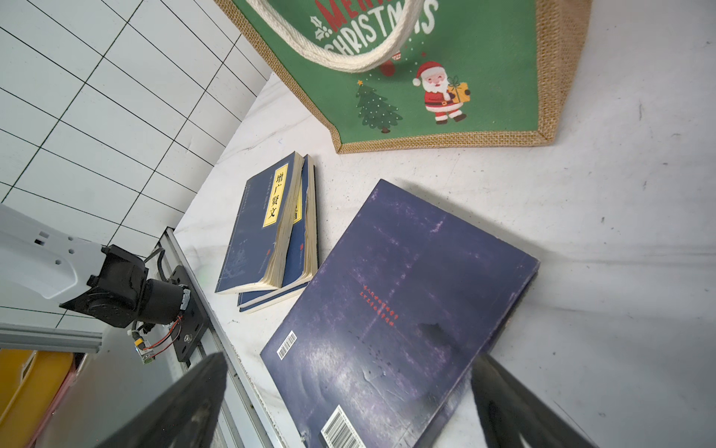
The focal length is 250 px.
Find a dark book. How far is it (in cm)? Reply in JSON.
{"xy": [406, 302], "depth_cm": 19.8}
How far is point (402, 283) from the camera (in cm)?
20.5
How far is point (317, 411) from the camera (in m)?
0.20
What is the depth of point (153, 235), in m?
0.65
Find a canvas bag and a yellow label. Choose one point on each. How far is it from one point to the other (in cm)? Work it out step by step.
Canvas bag: pixel (473, 81), depth: about 20.2 cm
Yellow label: pixel (279, 176), depth: about 37.1 cm
Offset in the image plane: about 20.6 cm
Depth offset = 37.1 - 20.2 = 16.9 cm
Total distance = sqrt(offset in the image plane^2 + depth offset^2) = sqrt(20.6^2 + 16.9^2) = 26.6 cm
